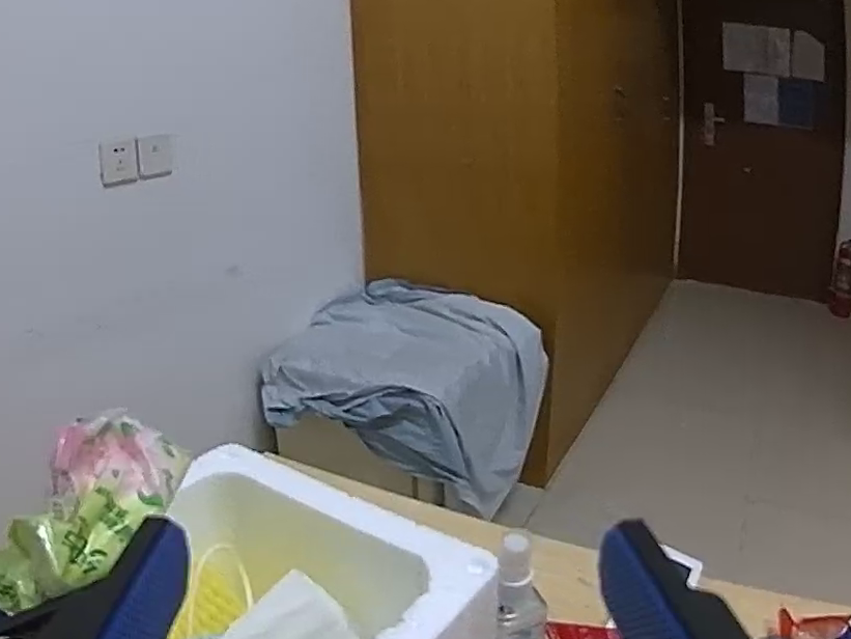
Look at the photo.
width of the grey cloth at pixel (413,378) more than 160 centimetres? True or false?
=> False
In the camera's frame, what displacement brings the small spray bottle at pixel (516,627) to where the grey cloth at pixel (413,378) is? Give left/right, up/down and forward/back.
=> Left 2.1 centimetres; up 9.8 centimetres; forward 106.2 centimetres
